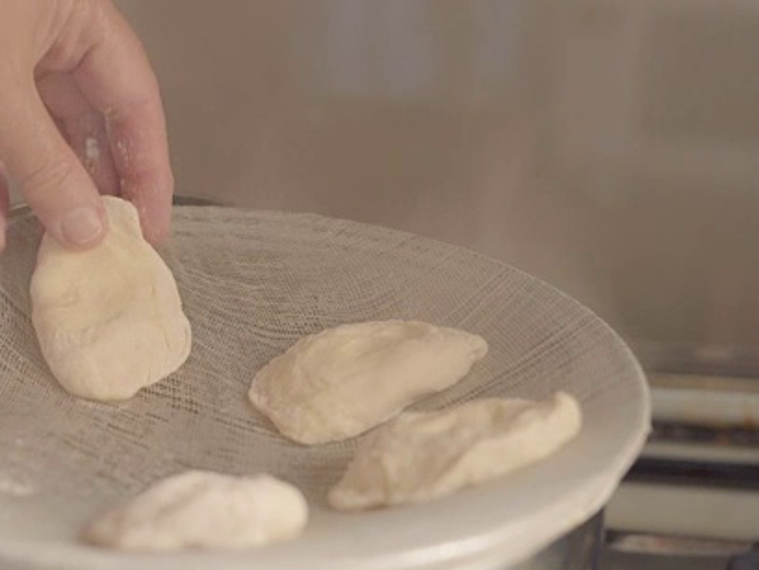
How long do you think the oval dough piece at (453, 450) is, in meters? About 0.085m.
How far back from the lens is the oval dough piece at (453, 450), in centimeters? The depth is 63.8cm.
